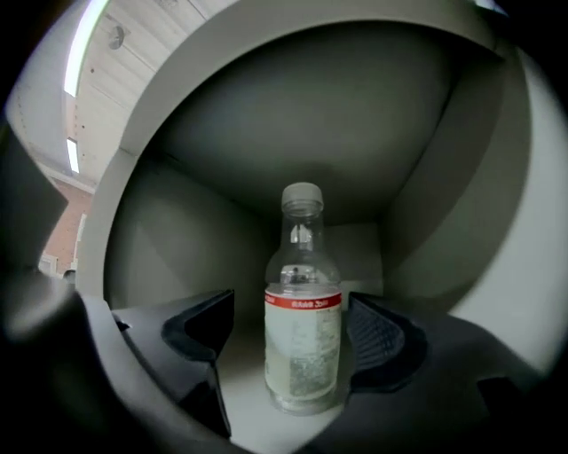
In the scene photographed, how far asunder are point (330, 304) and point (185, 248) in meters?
0.170

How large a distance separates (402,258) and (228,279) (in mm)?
288

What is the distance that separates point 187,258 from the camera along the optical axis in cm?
14.4

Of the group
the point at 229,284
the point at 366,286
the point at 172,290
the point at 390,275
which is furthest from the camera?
the point at 366,286

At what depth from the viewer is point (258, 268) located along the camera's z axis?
27.4 centimetres

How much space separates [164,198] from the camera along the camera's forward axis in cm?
12.4

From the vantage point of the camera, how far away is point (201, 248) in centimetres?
16.4

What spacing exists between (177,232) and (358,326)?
0.648ft

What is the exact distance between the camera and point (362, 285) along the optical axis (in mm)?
298

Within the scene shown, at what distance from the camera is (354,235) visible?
1.103ft

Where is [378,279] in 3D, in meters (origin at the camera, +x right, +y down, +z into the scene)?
(0.226, 0.128, 0.284)

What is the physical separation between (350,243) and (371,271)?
0.300 feet

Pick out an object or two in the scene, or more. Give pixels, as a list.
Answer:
- bottle (303,328)

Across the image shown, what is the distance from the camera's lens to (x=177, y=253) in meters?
0.133

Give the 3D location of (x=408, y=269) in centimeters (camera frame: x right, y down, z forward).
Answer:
(18.3, 6.2, 15.7)

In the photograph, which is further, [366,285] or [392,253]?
[366,285]

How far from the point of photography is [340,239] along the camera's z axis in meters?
0.349

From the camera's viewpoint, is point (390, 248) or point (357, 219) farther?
point (357, 219)
